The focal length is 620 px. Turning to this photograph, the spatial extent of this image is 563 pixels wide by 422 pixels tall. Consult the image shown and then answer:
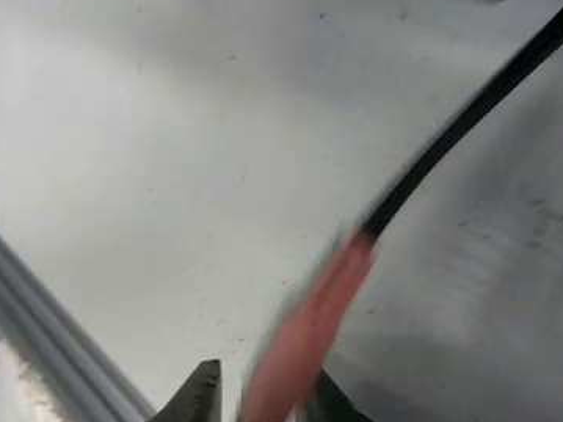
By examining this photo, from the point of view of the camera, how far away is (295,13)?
166mm

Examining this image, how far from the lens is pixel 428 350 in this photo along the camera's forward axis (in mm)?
136

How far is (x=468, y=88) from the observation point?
0.429 ft

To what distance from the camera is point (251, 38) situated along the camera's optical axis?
0.178 m

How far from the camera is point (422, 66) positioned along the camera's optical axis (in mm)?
139

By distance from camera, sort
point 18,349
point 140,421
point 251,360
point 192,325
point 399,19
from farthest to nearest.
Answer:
point 18,349
point 140,421
point 192,325
point 251,360
point 399,19

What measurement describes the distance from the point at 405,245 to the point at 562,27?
0.053 m

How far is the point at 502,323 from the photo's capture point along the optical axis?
0.406 ft

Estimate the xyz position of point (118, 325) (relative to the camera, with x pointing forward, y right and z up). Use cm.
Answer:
(23.1, -6.2, -4.4)

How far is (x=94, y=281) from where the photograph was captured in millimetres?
243

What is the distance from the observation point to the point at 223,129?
18.7 centimetres

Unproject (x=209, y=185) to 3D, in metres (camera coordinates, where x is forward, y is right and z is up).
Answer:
(0.192, -0.022, 0.007)

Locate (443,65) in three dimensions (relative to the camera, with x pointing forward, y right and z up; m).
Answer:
(0.135, 0.034, 0.031)

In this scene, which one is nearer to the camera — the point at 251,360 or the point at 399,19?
the point at 399,19

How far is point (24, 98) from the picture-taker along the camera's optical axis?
29.0 centimetres

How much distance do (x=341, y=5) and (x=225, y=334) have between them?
0.320 ft

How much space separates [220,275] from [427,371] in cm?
7.5

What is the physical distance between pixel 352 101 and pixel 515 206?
4.8 centimetres

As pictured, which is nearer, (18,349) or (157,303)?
(157,303)

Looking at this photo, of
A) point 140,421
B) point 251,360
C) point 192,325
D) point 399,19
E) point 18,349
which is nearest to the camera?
point 399,19

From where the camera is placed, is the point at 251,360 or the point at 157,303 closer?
the point at 251,360
